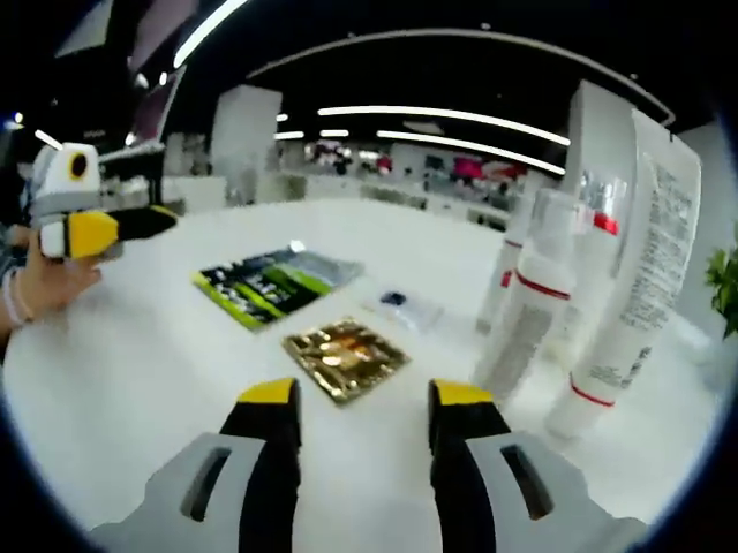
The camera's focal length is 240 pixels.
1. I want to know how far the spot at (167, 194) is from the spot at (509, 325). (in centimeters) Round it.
199 cm
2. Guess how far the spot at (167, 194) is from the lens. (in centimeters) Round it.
125 cm
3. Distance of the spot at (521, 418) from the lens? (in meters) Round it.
0.11 m
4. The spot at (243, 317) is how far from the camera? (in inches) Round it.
7 in
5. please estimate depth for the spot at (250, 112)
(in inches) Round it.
118 in
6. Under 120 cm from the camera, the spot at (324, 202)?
yes
